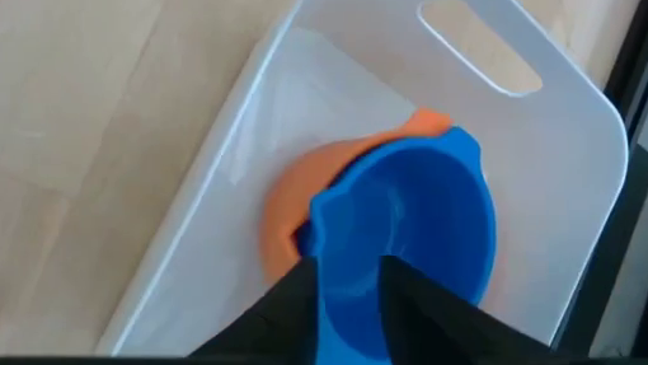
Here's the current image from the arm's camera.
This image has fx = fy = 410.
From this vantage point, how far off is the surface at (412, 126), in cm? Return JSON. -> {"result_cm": 14.1}
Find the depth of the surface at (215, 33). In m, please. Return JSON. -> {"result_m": 0.167}
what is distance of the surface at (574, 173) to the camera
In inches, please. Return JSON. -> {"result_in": 6.4}
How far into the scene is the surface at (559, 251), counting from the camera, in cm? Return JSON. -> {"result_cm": 16.0}
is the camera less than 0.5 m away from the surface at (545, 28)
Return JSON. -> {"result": true}
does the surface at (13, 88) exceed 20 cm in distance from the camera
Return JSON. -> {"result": false}
